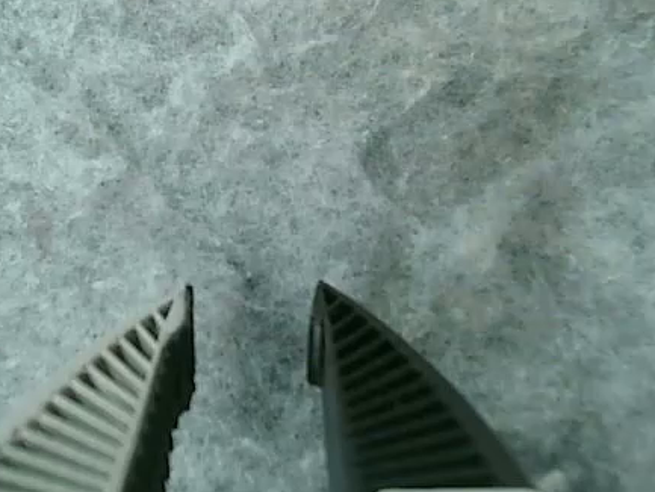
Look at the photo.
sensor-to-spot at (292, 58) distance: 162 mm.
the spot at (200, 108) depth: 158 mm.
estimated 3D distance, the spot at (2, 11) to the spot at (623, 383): 167 mm.
